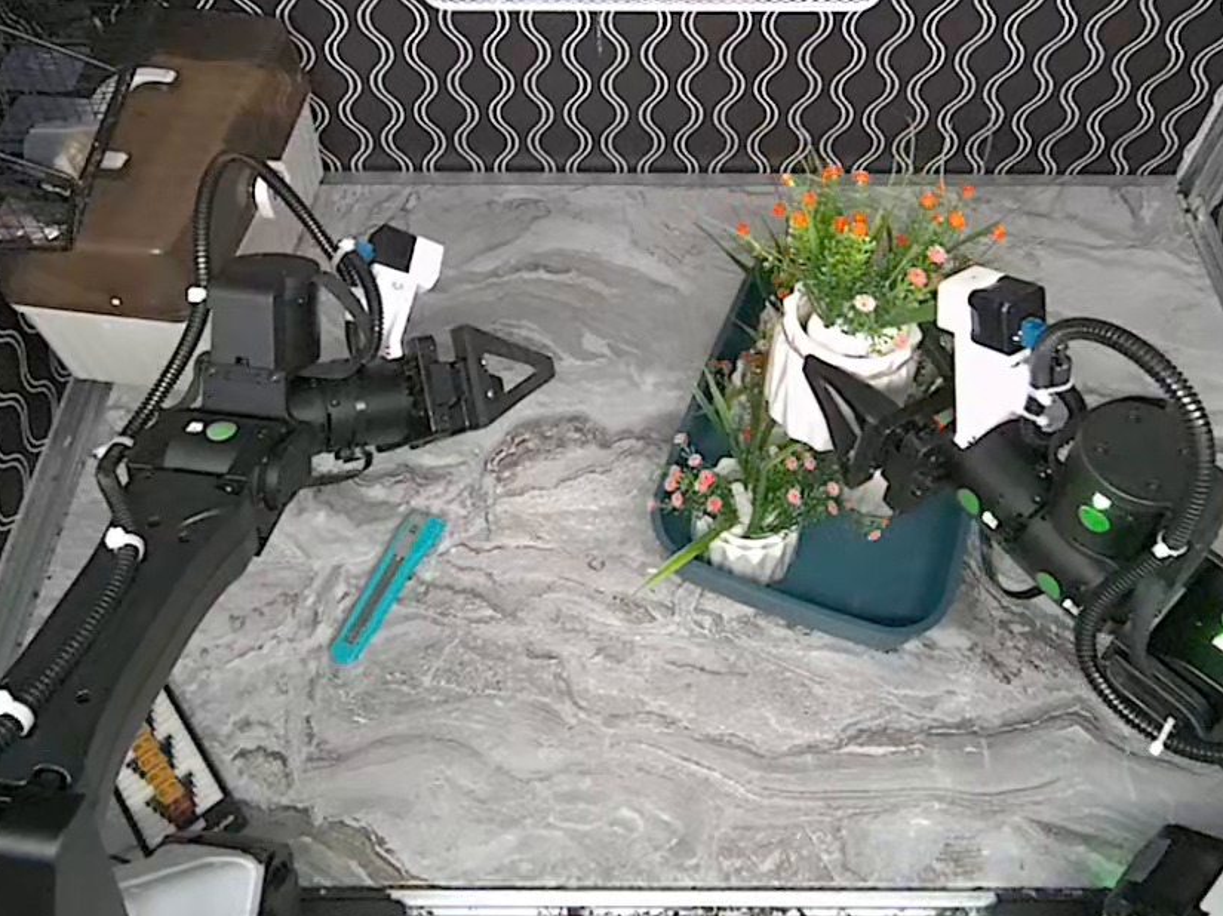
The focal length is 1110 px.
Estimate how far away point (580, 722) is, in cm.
86.3
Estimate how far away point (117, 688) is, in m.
0.556
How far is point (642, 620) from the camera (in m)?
0.914
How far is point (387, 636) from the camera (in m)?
0.900
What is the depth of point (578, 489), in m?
0.989
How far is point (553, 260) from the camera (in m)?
1.156
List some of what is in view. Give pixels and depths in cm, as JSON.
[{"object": "brown storage box lid", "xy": [157, 226], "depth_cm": 92.6}]
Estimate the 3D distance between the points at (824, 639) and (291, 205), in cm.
54.1
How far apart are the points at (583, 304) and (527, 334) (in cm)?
6.6
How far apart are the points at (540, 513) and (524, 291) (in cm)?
25.0
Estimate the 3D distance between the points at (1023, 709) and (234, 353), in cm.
65.6
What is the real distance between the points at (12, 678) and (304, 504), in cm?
51.9
